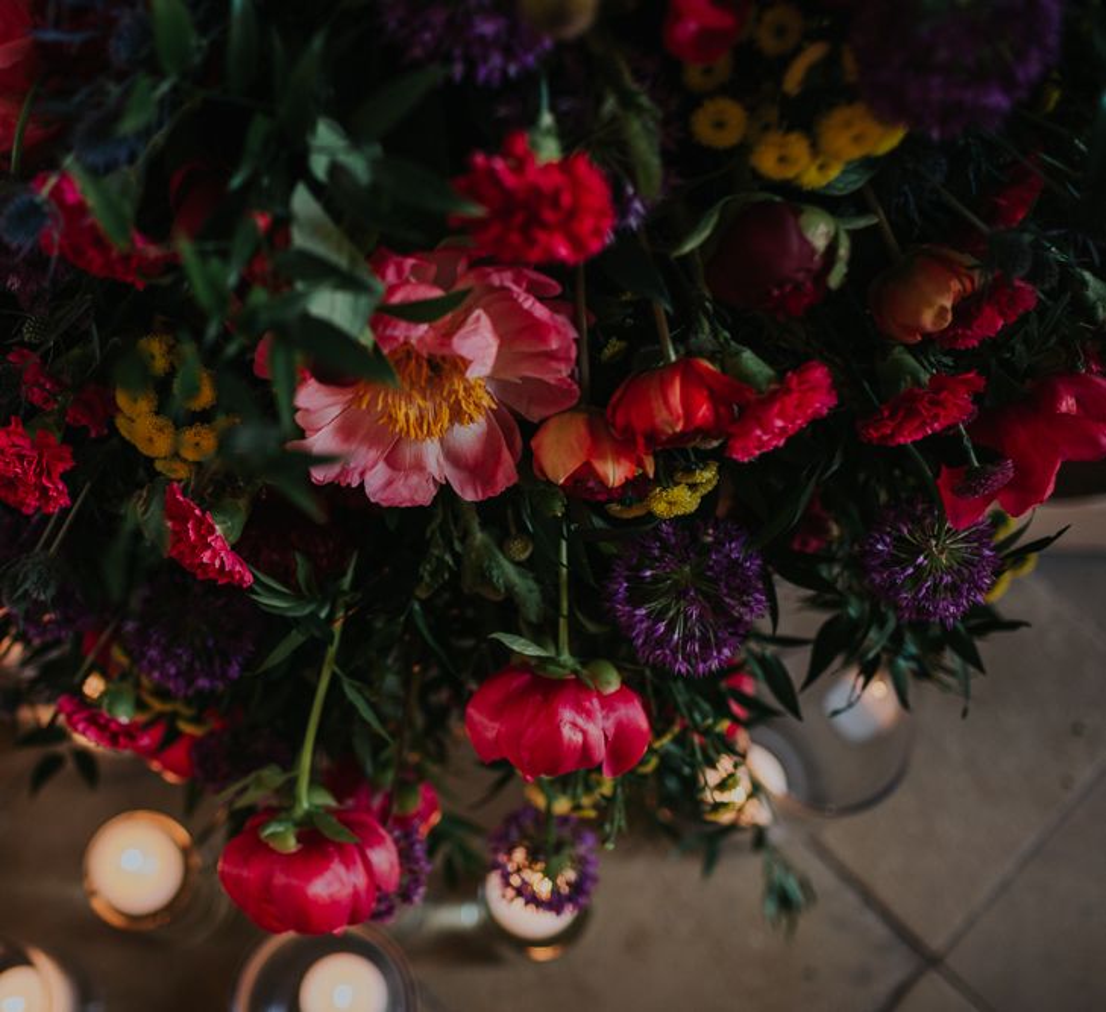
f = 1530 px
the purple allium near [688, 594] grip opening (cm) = 6.9
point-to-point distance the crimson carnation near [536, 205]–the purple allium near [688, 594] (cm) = 24.2
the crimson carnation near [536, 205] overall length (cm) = 5.7
